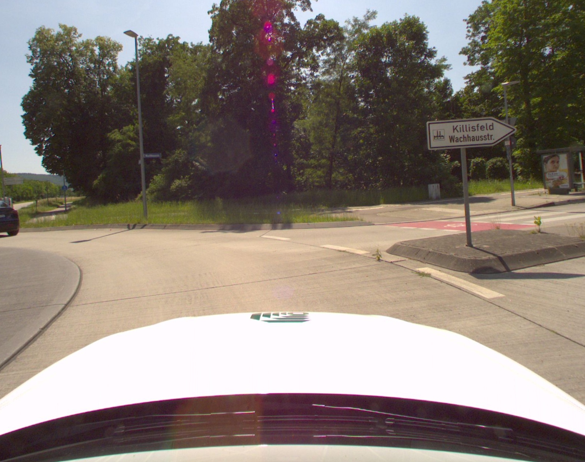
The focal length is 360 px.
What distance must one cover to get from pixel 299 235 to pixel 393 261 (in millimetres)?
4527

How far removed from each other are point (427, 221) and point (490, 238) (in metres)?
5.35

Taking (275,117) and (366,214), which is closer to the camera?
(366,214)

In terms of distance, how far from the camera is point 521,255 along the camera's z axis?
237 inches

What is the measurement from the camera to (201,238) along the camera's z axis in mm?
10752

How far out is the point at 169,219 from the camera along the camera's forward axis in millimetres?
14926

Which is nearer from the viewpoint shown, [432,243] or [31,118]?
[432,243]

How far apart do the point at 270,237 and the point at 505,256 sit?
6217mm

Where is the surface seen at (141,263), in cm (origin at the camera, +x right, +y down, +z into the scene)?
(-309, 64, 730)

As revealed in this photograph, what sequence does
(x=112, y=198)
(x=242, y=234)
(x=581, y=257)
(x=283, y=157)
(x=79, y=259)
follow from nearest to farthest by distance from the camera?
(x=581, y=257) < (x=79, y=259) < (x=242, y=234) < (x=283, y=157) < (x=112, y=198)

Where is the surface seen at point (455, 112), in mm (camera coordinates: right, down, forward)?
(18818, -13662, 40896)

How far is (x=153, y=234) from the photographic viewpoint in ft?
40.3

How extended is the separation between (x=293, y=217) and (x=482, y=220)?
6205mm

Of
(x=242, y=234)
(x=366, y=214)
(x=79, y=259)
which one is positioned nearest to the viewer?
(x=79, y=259)

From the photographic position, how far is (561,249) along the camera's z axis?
639 centimetres

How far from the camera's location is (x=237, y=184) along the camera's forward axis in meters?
26.5

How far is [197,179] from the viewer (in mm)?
27677

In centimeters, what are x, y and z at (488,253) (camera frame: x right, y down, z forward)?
(314, 33, 606)

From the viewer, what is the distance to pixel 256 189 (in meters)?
26.8

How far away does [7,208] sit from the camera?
13.9 m

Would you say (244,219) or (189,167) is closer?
(244,219)

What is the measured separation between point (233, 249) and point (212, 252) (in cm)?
49

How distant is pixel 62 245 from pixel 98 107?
36455mm
